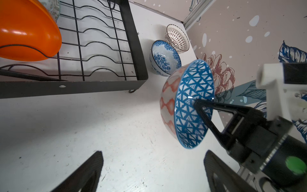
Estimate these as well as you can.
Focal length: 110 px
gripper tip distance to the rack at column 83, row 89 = 0.18 meters.
